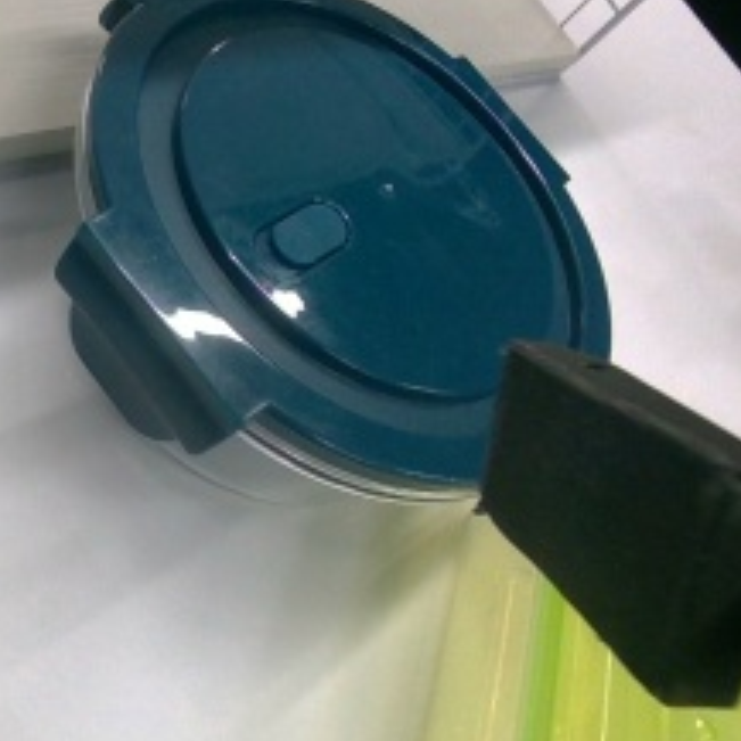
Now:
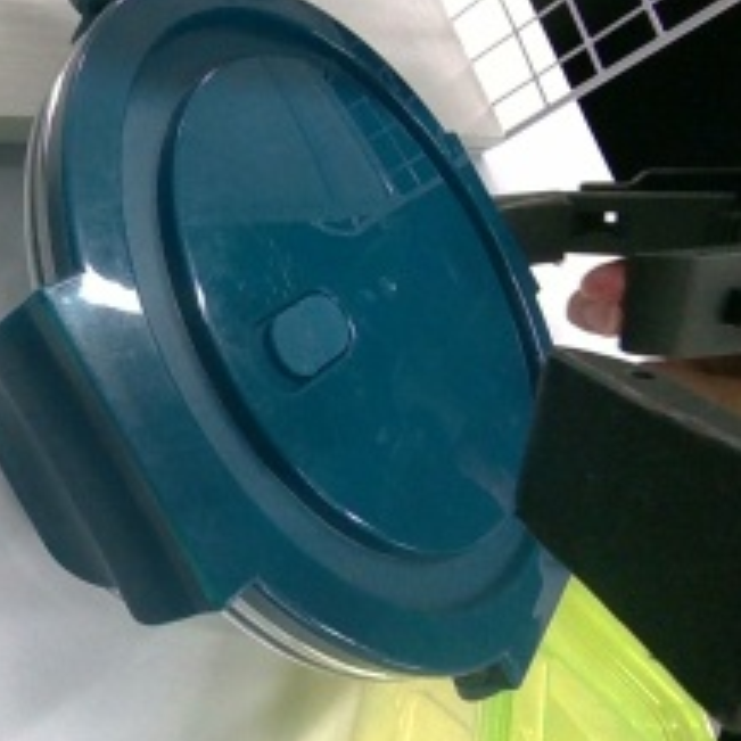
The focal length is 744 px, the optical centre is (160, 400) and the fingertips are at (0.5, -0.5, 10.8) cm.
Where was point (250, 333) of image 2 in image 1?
[253, 237]
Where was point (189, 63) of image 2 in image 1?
[197, 47]
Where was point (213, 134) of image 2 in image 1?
[217, 96]
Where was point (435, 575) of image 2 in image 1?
[450, 415]
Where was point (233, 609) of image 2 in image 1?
[250, 431]
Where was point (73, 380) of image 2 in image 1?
[112, 281]
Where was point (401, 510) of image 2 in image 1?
[409, 361]
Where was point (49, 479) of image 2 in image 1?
[120, 366]
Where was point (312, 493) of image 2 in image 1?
[320, 350]
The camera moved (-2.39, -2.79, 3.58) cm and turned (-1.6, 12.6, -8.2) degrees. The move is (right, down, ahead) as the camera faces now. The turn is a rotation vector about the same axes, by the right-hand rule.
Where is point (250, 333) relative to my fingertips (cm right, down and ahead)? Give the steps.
Same point in image 1: (253, 237)
Lens distortion: small
Corrected for the turn = (253, 237) rotated by (1.6, -12.6, 8.2) degrees = (113, 219)
Parallax in x = 113 − 250 = -137 px
Pixels from centre = 113 − 160 = -47 px
Depth = (focal length × move right − pixels from centre × move ahead) ÷ parallax = (744 × (-2.39) − (-47) × 3.58) ÷ (-137) = (-1778.16 − (-168.26)) ÷ (-137) = -1609.9 ÷ (-137) = 11.8 cm
Right of the camera = (x − centre x) × depth ÷ focal length = (250 − 160) × 11.8 ÷ 744 = 1.4 cm
Down from the camera = (y − centre y) × depth ÷ focal length = (333 − 400) × 11.8 ÷ 744 = -1.1 cm
Offset = (right, down, depth) − fingertips = (1.4, -1.1, 11.8) − (0.5, -0.5, 10.8) = (0.9, -0.6, 1.0) cm
Would the fingertips close on that exact spot? maybe
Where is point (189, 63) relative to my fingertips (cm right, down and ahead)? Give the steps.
Same point in image 1: (197, 47)
Lens distortion: small
Corrected for the turn = (197, 47) rotated by (1.6, -12.6, 8.2) degrees = (85, 16)
Parallax in x = 85 − 189 = -104 px
Pixels from centre = 85 − 160 = -75 px
Depth = (focal length × move right − pixels from centre × move ahead) ÷ parallax = (744 × (-2.39) − (-75) × 3.58) ÷ (-104) = (-1778.16 − (-268.5)) ÷ (-104) = -1509.66 ÷ (-104) = 14.5 cm
Right of the camera = (x − centre x) × depth ÷ focal length = (189 − 160) × 14.5 ÷ 744 = 0.6 cm
Down from the camera = (y − centre y) × depth ÷ focal length = (63 − 400) × 14.5 ÷ 744 = -6.6 cm
Offset = (right, down, depth) − fingertips = (0.6, -6.6, 14.5) − (0.5, -0.5, 10.8) = (0.1, -6.1, 3.7) cm
Would the fingertips close on that exact spot? no
